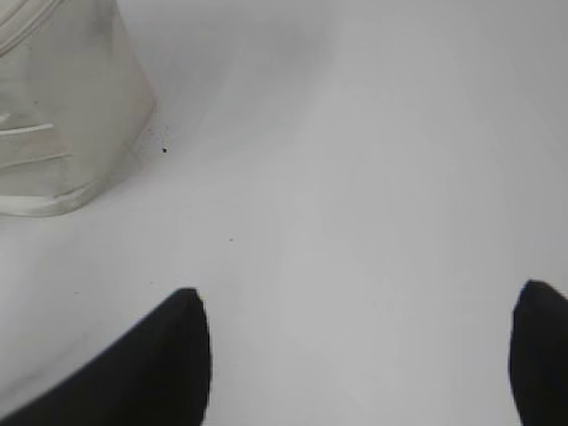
Distance of the bag located at 42,95 from the lens?

13.3 inches.

Does the bag located at 42,95 sit on the left-hand side of the gripper in this picture? Return a boolean.

True

